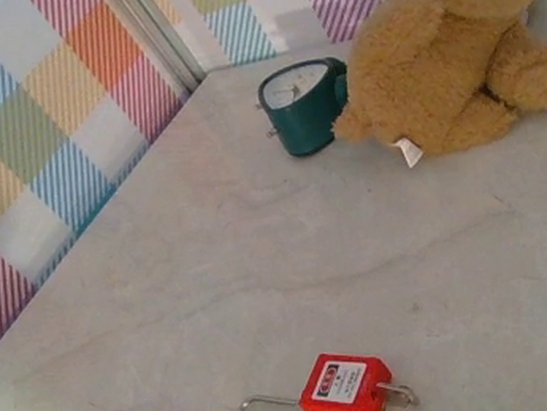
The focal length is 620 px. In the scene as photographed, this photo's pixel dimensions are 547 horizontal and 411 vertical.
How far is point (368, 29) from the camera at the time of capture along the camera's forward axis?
0.466m

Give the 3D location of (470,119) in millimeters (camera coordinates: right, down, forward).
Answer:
(148, -63, 479)

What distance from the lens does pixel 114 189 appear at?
2.830ft

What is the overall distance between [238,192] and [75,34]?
36.0cm

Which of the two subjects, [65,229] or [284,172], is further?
[65,229]

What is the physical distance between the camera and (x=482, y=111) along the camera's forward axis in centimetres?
47.7

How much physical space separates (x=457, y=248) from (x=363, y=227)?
0.087 meters

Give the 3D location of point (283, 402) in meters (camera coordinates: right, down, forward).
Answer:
(0.006, 0.131, 0.403)

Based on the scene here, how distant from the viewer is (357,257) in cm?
47.1

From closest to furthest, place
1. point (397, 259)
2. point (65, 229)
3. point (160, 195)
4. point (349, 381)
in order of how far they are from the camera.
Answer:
point (349, 381) → point (397, 259) → point (160, 195) → point (65, 229)

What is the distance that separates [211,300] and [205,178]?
0.662ft

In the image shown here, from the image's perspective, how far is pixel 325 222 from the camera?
523 mm

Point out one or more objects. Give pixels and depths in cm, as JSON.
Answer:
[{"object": "teddy bear", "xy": [462, 34], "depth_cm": 46.2}]

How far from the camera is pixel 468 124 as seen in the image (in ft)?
1.576

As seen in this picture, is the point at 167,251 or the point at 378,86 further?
the point at 167,251

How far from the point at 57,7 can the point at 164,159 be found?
237 millimetres

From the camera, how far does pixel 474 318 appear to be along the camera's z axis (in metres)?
0.375

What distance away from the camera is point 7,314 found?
29.43 inches
